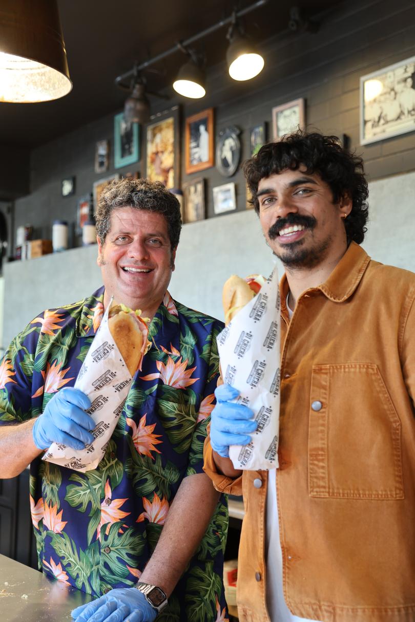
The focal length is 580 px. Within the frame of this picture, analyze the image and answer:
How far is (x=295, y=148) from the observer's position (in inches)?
61.5

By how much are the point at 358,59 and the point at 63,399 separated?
305cm

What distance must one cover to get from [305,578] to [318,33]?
352 centimetres

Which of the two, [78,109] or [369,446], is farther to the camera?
[78,109]

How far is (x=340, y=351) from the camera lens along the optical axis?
1.26 m

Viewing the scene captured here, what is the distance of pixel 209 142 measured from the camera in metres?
4.55

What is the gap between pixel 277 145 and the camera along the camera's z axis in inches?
62.3

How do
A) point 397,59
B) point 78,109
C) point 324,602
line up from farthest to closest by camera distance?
point 78,109 > point 397,59 > point 324,602

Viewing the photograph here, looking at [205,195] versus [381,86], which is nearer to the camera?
[381,86]

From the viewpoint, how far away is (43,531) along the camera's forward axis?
153 cm

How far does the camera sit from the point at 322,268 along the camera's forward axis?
145 centimetres

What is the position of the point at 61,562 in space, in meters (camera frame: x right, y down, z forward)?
(-0.37, 0.64, 1.49)

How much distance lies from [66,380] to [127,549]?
46cm

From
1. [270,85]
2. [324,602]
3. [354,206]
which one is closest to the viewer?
[324,602]

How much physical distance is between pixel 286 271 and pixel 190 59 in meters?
3.12

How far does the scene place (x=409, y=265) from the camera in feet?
9.38

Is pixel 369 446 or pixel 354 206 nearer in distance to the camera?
pixel 369 446

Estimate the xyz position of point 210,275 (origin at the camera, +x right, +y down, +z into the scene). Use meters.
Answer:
(0.02, -0.25, 4.08)

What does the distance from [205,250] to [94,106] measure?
229 centimetres

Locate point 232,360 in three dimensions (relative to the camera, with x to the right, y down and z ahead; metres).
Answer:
(0.05, 0.10, 1.18)

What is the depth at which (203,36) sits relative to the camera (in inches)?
156

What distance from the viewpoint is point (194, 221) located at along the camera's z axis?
14.9ft

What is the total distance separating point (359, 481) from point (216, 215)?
11.4 ft
